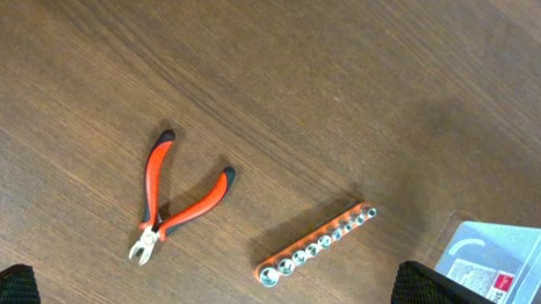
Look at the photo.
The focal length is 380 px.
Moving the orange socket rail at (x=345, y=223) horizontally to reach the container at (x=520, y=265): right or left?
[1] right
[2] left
1
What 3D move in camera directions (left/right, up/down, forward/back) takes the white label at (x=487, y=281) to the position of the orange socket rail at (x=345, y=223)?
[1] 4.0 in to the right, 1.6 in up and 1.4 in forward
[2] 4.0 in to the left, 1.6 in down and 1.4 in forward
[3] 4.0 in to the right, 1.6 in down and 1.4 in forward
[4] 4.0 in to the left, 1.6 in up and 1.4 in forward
4
